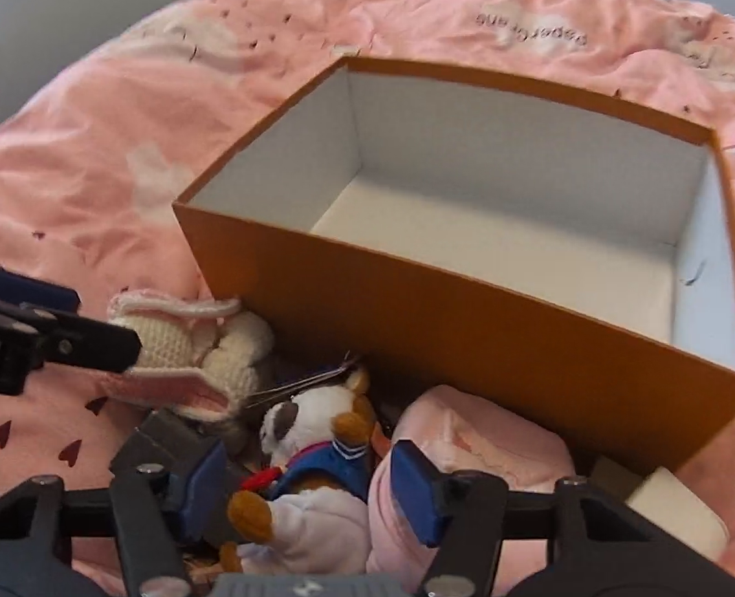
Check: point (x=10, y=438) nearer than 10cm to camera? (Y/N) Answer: N
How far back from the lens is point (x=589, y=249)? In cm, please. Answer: 35.2cm.
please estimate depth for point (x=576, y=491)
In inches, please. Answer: Looks like 3.3in.
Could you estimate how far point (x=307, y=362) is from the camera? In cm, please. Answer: The camera is 29.3cm from point (x=307, y=362).
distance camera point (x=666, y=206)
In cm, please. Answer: About 31.3cm from the camera.
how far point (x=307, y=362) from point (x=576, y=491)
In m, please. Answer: roughly 0.223m
